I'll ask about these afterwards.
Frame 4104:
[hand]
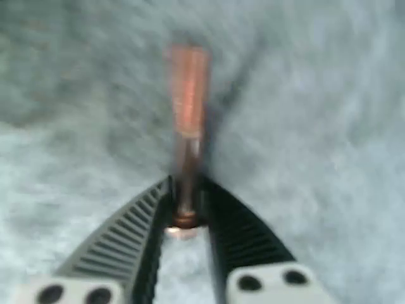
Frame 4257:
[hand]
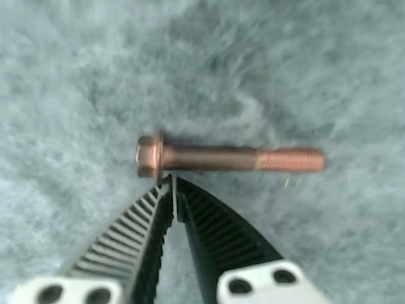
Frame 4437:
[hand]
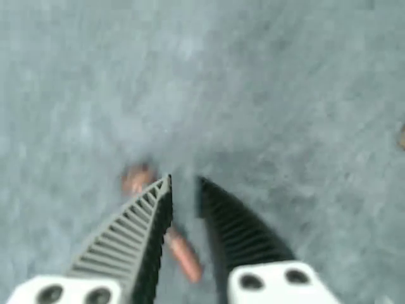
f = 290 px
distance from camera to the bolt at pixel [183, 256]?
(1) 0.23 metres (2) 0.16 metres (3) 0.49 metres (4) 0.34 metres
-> (2) 0.16 metres
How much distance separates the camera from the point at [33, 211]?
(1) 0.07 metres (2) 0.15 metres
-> (2) 0.15 metres
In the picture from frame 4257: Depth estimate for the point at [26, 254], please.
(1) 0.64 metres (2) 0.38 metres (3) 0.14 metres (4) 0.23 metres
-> (3) 0.14 metres
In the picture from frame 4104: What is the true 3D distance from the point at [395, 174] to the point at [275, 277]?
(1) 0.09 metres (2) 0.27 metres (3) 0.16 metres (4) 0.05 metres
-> (1) 0.09 metres
